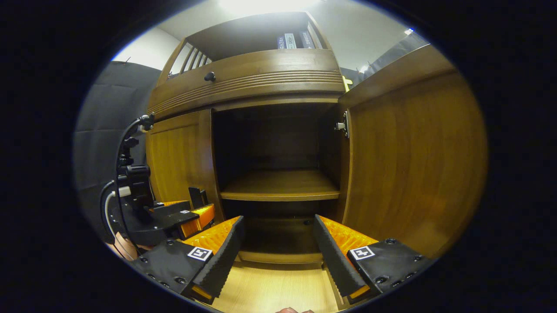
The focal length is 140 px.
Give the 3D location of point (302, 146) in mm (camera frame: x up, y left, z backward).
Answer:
(67, -100, -596)

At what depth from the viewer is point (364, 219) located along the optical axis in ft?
0.559

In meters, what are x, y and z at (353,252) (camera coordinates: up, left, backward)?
(-0.066, -0.047, -0.061)

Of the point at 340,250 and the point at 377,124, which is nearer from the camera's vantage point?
the point at 340,250

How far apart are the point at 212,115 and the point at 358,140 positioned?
0.281 m

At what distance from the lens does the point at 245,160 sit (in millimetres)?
614

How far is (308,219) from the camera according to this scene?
608 millimetres

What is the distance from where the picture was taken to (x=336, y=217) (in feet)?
0.971

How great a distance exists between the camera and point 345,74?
2.836 ft

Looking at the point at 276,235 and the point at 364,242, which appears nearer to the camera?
the point at 364,242

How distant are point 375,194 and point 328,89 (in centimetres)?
22.2

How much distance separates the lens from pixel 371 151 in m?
0.163

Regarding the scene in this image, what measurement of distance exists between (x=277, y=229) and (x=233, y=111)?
0.550 m

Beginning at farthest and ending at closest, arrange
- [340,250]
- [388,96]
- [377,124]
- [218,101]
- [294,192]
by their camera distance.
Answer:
[294,192] → [218,101] → [377,124] → [388,96] → [340,250]

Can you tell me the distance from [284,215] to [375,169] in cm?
60.5

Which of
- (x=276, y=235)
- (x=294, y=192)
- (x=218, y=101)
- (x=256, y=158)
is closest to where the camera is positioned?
(x=218, y=101)

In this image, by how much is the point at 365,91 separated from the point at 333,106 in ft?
0.447

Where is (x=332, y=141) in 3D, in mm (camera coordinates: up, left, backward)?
(53, -138, -342)

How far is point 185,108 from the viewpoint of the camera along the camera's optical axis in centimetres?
25.2

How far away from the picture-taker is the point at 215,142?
27.5 cm

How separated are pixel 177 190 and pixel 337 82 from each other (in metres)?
0.471

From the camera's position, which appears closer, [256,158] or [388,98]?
[388,98]

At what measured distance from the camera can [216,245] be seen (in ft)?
0.261
